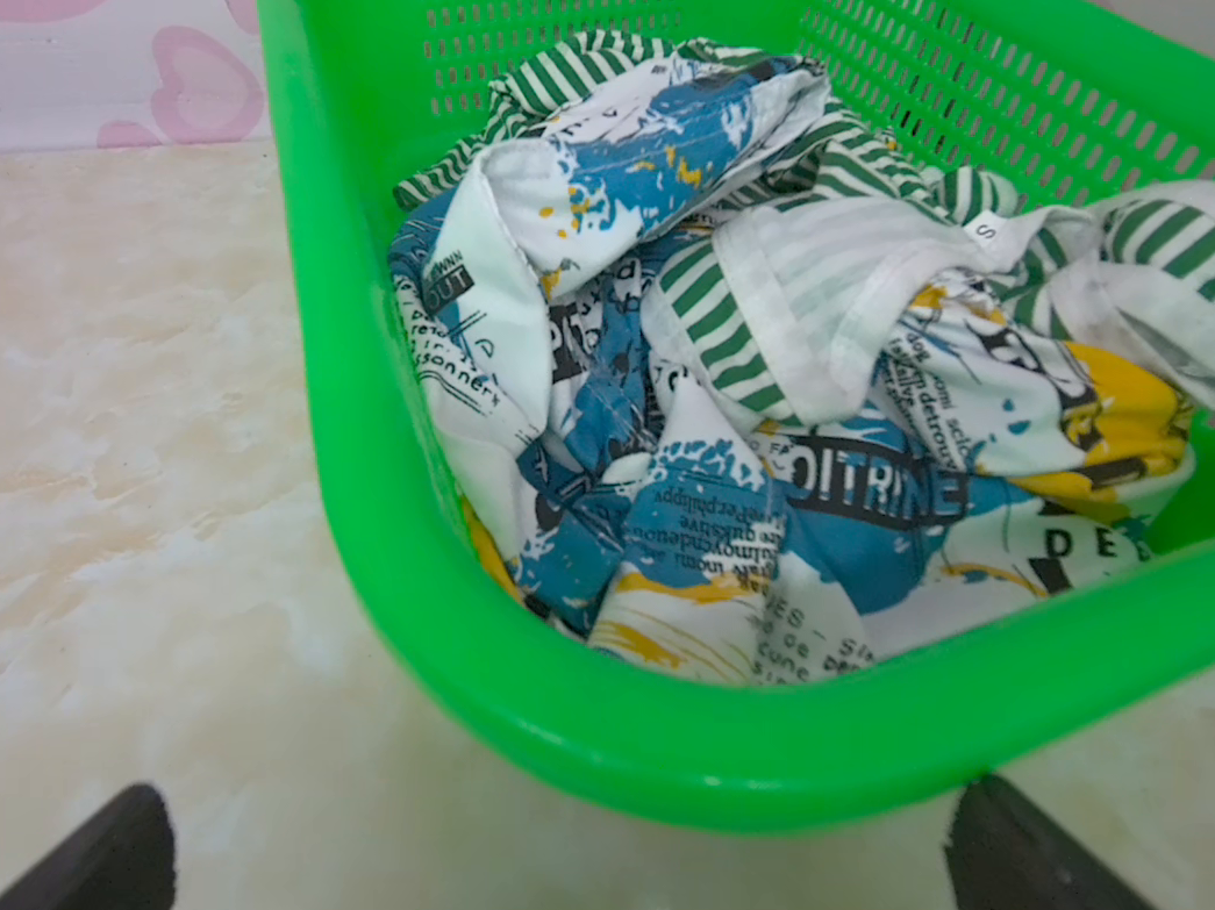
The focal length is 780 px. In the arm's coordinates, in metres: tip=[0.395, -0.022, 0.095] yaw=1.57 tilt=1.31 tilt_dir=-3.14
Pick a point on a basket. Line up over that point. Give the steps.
Basket: at (655, 758)
Where the gripper would land: (548, 820)
Gap right in the picture ≈ 0.012 m
Gap up in the picture ≈ 0.002 m
Picture right, in the arm's axes = (cos(yaw), sin(yaw)) = (cos(1.57), sin(1.57)) = (0.001, 1.000)
Picture up, in the arm's axes = (-sin(yaw), cos(yaw)) = (-1.000, 0.001)
Move = gap right · picture right + gap up · picture up = 0.012 · (0.001, 1.000) + 0.002 · (-1.000, 0.001) = (-0.002, 0.012) m
Target = tip + move = (0.395, -0.022) + (-0.002, 0.012) = (0.393, -0.010) m
Distance to move = √((-0.002)² + 0.012²) = 0.012 m
Lined up to begin with (within 0.02 m)? 0.012 < 0.02, so yes
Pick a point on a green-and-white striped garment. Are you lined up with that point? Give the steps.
Green-and-white striped garment: at (777, 299)
Where the gripper would land: (548, 820)
Gap right in the picture ≈ 0.060 m
Gap up in the picture ≈ 0.129 m
Picture right, in the arm's axes = (cos(yaw), sin(yaw)) = (cos(1.57), sin(1.57)) = (0.001, 1.000)
Picture up, in the arm's axes = (-sin(yaw), cos(yaw)) = (-1.000, 0.001)
Move = gap right · picture right + gap up · picture up = 0.060 · (0.001, 1.000) + 0.129 · (-1.000, 0.001) = (-0.129, 0.060) m
Target = tip + move = (0.395, -0.022) + (-0.129, 0.060) = (0.266, 0.038) m
Distance to move = √((-0.129)² + 0.060²) = 0.142 m
Lined up (within 0.02 m)? 0.142 ≥ 0.02, so no
